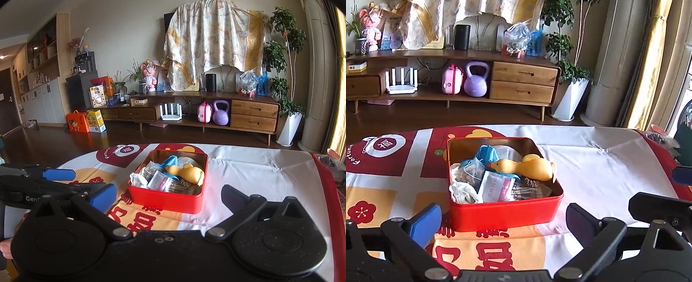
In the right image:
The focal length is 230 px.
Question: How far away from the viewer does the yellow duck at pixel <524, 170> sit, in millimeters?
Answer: 381 millimeters.

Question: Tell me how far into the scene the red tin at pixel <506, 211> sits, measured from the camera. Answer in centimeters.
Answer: 32.8 centimeters.

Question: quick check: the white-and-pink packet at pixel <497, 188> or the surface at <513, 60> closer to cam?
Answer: The white-and-pink packet at pixel <497, 188>.

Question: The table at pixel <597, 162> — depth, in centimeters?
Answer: 57.6 centimeters.

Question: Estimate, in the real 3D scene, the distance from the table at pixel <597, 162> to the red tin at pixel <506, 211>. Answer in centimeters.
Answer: 34.0 centimeters.

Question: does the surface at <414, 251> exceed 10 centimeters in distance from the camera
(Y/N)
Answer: N.

